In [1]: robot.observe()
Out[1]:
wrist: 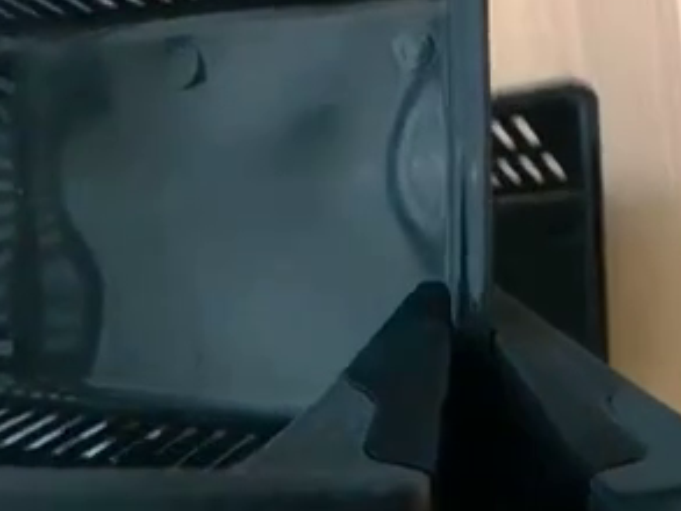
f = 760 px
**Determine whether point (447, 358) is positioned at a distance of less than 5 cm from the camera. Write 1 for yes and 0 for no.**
0

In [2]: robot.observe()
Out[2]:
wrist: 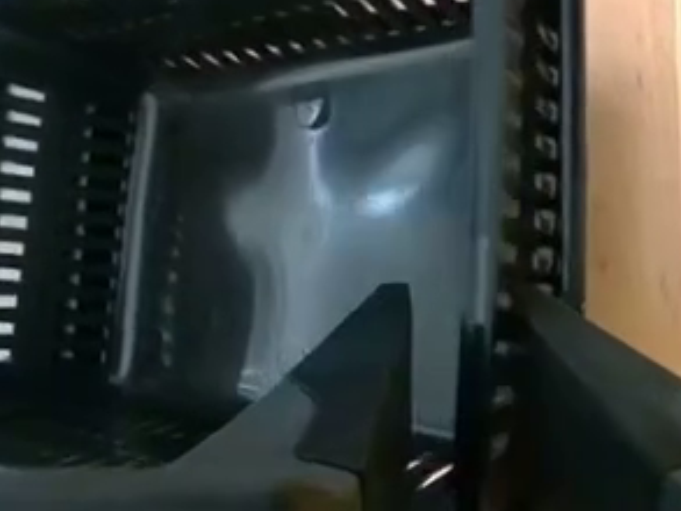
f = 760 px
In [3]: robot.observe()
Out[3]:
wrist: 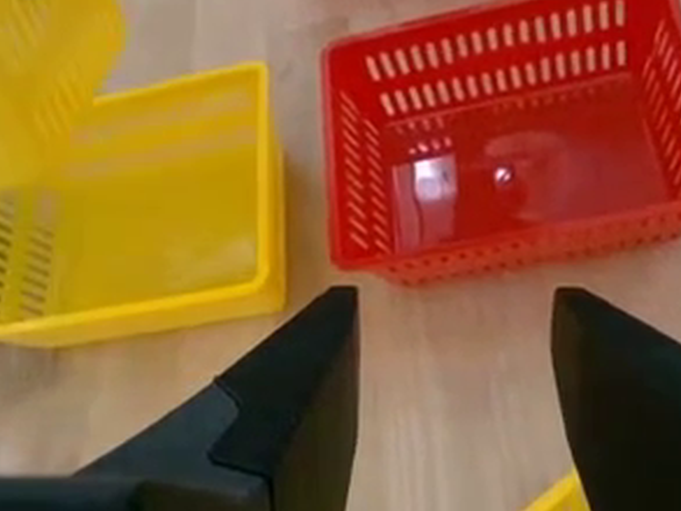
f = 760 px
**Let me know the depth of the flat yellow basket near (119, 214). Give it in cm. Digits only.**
39.3

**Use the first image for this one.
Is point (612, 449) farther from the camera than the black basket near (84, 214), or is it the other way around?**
black basket near (84, 214)

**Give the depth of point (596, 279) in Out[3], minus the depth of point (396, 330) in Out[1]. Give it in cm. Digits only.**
21.9

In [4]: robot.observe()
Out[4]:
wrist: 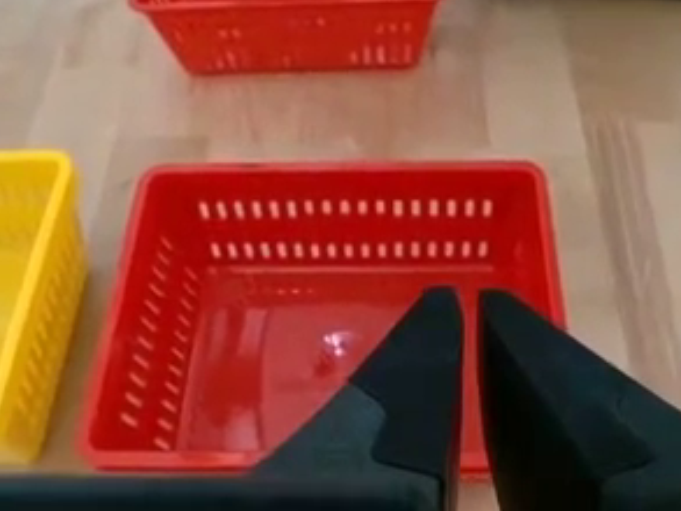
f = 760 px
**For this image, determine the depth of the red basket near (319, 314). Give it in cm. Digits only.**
31.6

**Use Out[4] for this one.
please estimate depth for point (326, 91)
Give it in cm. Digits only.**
38.7

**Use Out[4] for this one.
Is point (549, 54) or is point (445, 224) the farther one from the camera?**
point (549, 54)

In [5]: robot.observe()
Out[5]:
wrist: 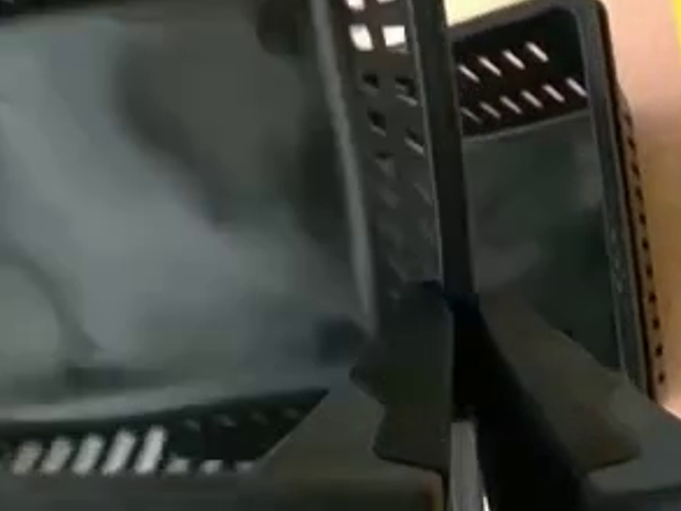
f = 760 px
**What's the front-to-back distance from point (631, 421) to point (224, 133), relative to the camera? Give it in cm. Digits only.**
9.1

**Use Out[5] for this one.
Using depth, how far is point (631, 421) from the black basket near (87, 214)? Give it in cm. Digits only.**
13.0

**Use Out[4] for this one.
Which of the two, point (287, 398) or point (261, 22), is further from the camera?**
point (261, 22)

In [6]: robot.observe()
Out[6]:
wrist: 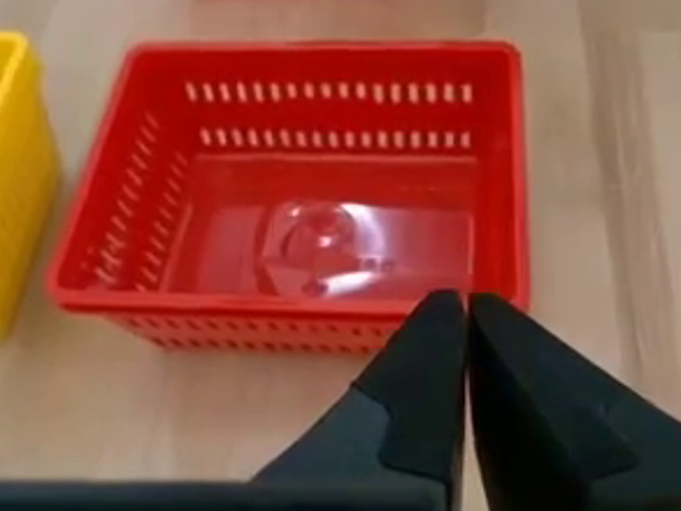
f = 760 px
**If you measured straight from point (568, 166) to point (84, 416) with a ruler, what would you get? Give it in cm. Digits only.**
21.6

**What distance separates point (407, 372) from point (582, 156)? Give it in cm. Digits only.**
26.5

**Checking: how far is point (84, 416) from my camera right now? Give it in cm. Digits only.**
28.7

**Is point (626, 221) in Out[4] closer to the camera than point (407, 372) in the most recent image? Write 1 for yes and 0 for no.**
0

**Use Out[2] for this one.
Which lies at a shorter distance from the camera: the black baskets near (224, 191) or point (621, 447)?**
point (621, 447)

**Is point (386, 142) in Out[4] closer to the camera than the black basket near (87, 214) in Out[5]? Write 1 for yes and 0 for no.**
0

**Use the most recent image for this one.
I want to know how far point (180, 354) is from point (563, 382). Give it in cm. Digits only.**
23.7

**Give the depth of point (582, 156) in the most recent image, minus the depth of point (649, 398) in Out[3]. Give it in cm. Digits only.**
24.3

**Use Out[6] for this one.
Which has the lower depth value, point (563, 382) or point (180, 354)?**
point (563, 382)

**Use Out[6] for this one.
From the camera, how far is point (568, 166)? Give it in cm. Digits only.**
31.6

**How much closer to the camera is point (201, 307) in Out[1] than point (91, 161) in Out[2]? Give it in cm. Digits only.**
3.6

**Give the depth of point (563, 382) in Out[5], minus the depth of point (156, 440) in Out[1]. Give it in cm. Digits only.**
-9.1

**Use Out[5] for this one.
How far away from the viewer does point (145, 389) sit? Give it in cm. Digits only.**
16.9

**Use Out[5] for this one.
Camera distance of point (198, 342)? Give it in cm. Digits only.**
16.6

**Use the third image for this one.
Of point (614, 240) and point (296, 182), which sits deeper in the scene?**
point (296, 182)

